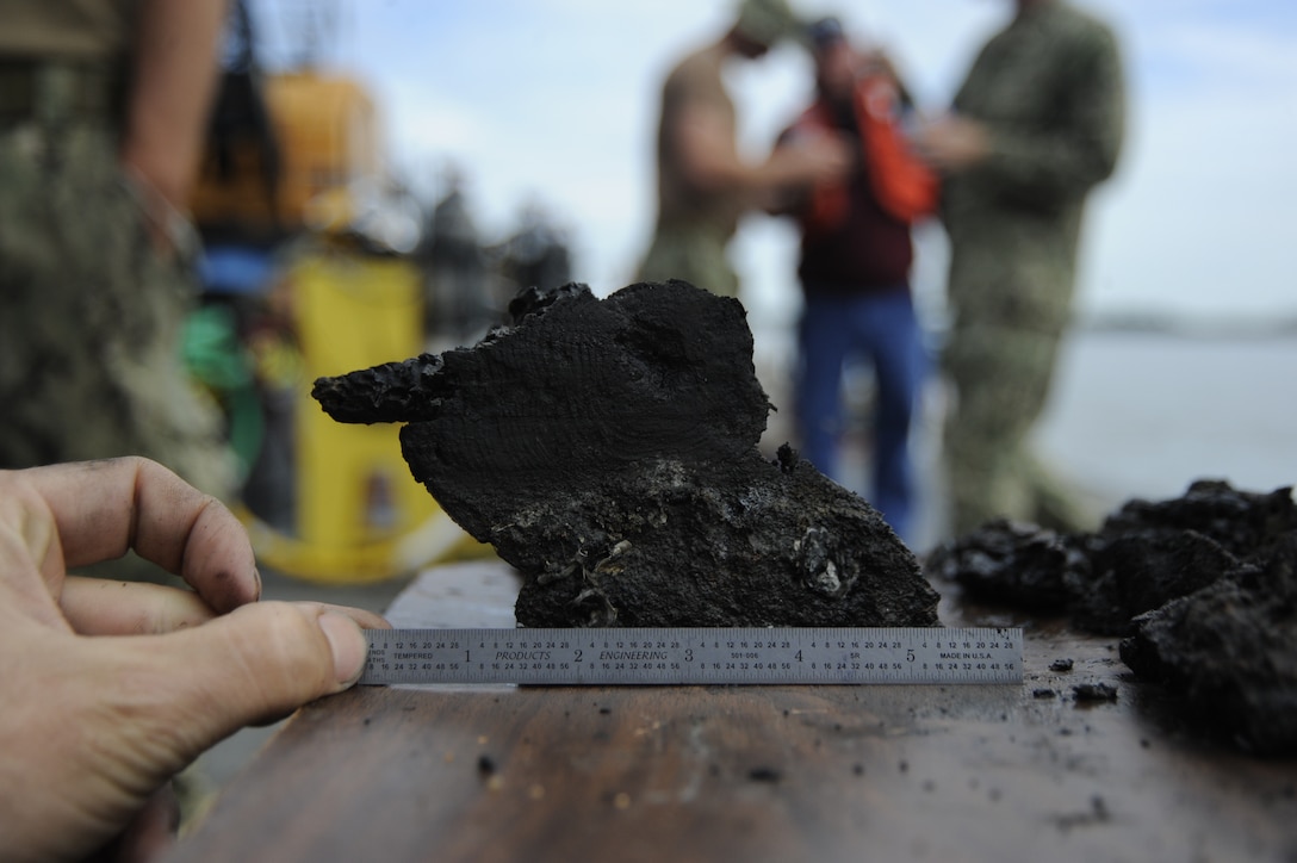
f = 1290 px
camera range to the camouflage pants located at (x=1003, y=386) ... 13.3 feet
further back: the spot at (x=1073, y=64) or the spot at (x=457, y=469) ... The spot at (x=1073, y=64)
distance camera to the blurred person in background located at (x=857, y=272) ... 11.8 feet
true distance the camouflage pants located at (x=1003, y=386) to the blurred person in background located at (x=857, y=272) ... 2.5 feet
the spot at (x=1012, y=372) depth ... 13.2 feet
